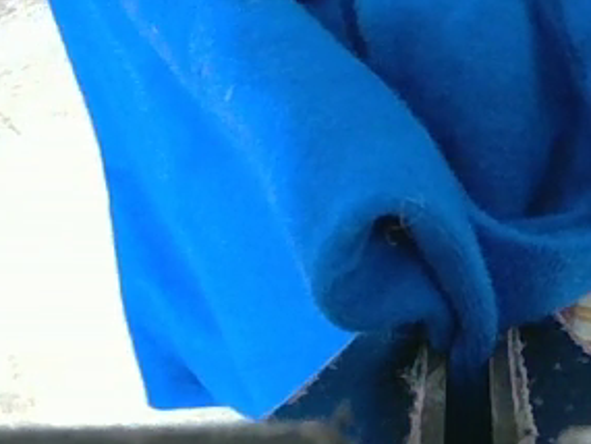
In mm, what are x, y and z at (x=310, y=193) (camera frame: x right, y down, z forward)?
(2, -4, 113)

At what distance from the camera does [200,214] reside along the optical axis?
23.0cm

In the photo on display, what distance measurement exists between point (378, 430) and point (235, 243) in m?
0.14

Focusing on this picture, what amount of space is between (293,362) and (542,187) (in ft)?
0.33

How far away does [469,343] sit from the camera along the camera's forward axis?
99mm

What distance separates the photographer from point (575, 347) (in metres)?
0.10

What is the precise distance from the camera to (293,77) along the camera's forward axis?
0.435ft

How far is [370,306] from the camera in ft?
0.35

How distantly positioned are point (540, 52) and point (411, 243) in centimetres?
4.3

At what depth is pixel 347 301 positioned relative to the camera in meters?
0.11

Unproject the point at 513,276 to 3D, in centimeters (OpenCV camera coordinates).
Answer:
(2.7, 0.7, 11.0)

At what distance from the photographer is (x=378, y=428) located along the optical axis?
3.05 inches

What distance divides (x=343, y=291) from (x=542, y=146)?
0.142ft

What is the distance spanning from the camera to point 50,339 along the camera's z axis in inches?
15.38

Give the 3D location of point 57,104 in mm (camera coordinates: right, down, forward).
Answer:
(-88, -45, 365)

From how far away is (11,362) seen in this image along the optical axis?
395 millimetres

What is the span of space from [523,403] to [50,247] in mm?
320
